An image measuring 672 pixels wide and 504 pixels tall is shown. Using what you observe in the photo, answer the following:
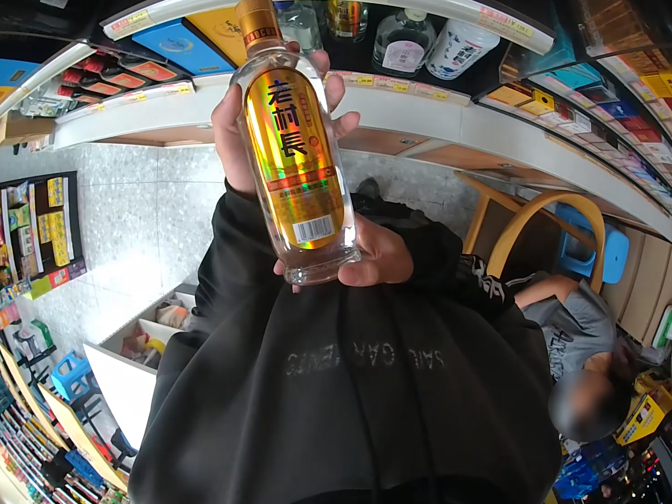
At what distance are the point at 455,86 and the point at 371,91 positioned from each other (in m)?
0.17

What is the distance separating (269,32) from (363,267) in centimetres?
20.7

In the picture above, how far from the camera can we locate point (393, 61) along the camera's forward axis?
0.39 m

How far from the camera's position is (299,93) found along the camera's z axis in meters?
0.18

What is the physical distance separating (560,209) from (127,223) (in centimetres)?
269.0

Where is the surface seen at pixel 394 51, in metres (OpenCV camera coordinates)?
(0.100, -0.318, 0.349)

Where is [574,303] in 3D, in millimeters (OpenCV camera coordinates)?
(743, 150, 609)

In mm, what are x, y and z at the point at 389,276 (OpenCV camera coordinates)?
(46, 20, 237)

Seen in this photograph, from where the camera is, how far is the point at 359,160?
127.7cm

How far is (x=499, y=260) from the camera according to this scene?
27.14 inches

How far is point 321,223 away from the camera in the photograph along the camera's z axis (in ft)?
0.68

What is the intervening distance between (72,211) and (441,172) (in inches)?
94.87

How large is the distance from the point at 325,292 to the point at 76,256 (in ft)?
7.21

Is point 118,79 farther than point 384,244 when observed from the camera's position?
Yes

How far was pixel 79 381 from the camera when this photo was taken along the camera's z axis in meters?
1.79

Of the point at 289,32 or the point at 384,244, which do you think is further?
the point at 289,32

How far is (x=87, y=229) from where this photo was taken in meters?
1.40

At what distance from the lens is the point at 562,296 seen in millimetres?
657

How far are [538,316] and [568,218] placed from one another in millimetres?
887

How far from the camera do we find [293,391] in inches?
7.21
